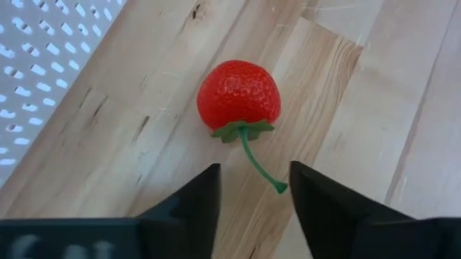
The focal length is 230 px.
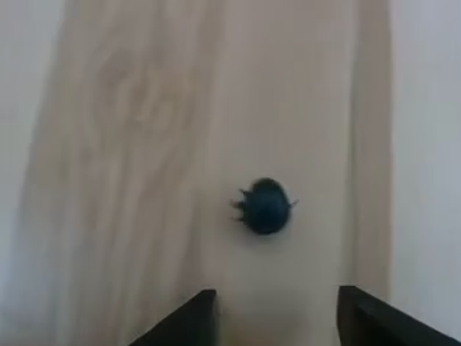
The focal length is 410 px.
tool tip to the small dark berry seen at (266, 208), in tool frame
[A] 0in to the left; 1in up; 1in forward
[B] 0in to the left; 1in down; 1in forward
A

